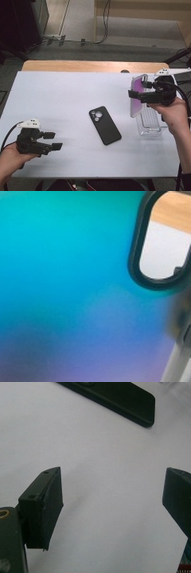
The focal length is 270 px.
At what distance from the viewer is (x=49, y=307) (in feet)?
0.27

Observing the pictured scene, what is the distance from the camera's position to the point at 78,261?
7.6cm

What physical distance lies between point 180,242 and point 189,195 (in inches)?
5.36

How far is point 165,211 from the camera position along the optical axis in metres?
0.46

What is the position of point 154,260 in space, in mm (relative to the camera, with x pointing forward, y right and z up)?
(366, 72, 33)

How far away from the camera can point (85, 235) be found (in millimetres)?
73

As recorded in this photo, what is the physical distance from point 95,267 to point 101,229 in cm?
1.1

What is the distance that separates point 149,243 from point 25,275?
0.33 meters

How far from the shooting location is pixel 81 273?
7.8 centimetres

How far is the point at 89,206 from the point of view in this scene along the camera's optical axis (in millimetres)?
70

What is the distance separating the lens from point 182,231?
39.4 centimetres

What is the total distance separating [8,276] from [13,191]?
0.94 inches

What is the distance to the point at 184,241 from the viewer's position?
15.02 inches

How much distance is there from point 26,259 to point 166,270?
0.30 m

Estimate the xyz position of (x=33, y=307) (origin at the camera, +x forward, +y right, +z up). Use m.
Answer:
(0.082, -0.019, -0.007)

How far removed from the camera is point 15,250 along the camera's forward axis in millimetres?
73

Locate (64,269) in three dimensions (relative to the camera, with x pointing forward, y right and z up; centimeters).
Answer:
(7.7, -0.9, 0.5)
